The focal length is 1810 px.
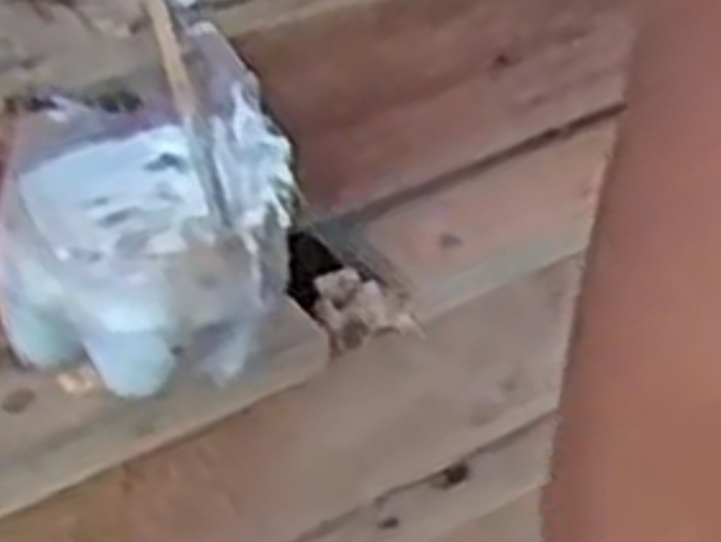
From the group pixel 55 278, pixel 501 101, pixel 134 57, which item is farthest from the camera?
pixel 501 101

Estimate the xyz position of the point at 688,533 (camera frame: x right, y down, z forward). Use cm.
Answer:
(4.7, 3.8, 26.0)

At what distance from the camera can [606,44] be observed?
45.0cm

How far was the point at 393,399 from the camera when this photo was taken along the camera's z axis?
432mm

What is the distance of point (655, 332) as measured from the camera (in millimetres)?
264

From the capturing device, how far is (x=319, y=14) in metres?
0.383

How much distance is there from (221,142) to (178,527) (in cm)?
9.7

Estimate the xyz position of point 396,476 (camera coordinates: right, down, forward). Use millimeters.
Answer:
(9, 51, 451)

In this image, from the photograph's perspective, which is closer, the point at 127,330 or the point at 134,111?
the point at 127,330

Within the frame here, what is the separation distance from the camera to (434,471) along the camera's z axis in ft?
1.506

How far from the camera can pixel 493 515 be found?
1.525ft

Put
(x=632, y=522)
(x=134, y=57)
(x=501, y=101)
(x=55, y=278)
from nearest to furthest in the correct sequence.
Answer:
1. (x=632, y=522)
2. (x=55, y=278)
3. (x=134, y=57)
4. (x=501, y=101)

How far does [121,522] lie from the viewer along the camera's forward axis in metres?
0.392

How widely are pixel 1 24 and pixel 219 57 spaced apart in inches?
1.67

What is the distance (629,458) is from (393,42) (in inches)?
6.36

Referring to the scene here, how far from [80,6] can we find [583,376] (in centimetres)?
13.4

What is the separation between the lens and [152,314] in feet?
1.067

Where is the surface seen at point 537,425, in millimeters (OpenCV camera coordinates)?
(47, 41, 476)

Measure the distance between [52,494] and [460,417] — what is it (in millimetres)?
122

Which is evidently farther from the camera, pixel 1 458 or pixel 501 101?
pixel 501 101

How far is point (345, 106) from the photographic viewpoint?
0.404 m

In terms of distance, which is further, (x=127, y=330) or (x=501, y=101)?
(x=501, y=101)
